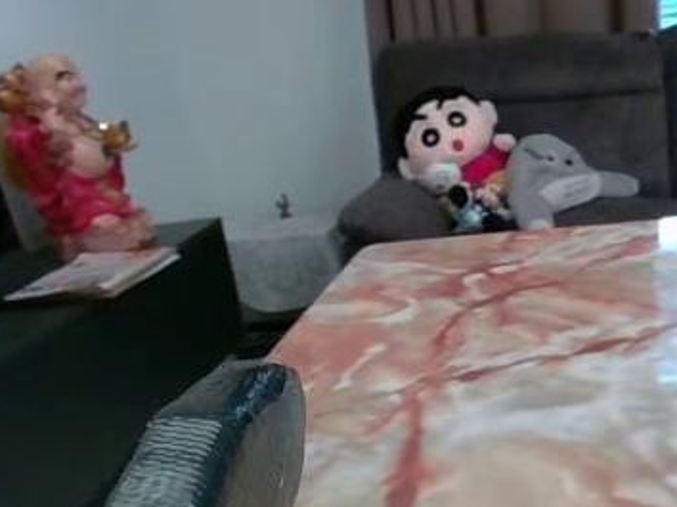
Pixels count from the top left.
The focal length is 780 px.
how far is it the spot at pixel (656, 454) to the spot at pixel (582, 372)
Use millimeters. No need to be exact. Number only. Answer: 111
Compute the depth of the spot at pixel (653, 418) in camera coordinates. Use millimeters. No need to be exact. Number only. Answer: 412
Is the spot at pixel (672, 249) less than 2000 mm from the camera? Reply YES or NO. Answer: YES
checking depth order, the spot at pixel (582, 372) or the spot at pixel (536, 494) nearer the camera? Answer: spot at pixel (536, 494)
